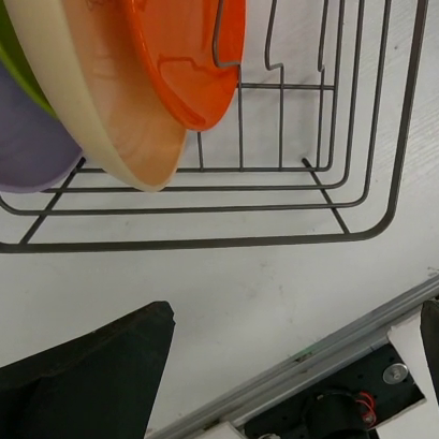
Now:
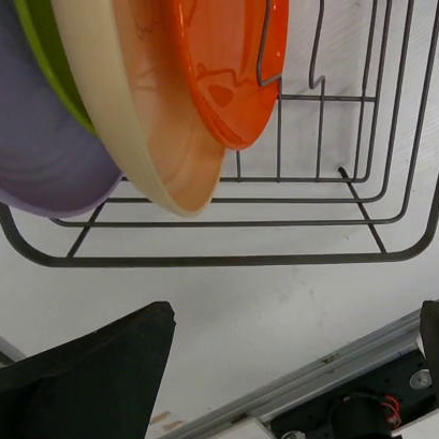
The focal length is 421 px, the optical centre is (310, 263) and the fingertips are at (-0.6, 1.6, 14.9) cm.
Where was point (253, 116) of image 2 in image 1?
[213, 101]
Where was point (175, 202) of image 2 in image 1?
[135, 176]
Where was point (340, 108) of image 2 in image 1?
[301, 100]
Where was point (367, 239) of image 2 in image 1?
[331, 223]
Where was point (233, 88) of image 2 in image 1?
[192, 75]
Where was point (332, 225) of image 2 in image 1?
[296, 210]
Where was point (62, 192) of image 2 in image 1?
[17, 170]
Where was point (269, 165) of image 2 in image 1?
[232, 156]
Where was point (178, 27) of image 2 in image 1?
[129, 3]
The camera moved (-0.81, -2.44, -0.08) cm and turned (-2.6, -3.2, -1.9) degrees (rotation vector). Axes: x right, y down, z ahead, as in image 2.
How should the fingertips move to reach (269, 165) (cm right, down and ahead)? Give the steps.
Same point in image 1: (232, 156)
Lens distortion: small
With the camera's turn undone = (232, 156) rotated by (2.6, 3.2, 1.9) degrees = (259, 134)
Parallax in y = 134 - 165 = -31 px
Pixels from centre = 134 - 263 = -129 px
Depth = (focal length · move down - pixels from centre · move ahead) / parallax = (421 · (-2.44) - (-129) · (-0.08)) / (-31) = (-1027.24 - 10.32) / (-31) = -1037.56 / (-31) = 33.5 cm
Right of the camera = (x - centre x) · depth / focal length = (269 - 310) · 33.5 / 421 = -3.3 cm
Down from the camera = (y - centre y) · depth / focal length = (165 - 263) · 33.5 / 421 = -7.8 cm
From the fingertips = (right, down, depth) - fingertips = (-3.3, -7.8, 33.5) - (-0.6, 1.6, 14.9) = (-2.7, -9.4, 18.6) cm
Would closing now pinch that exact spot? no
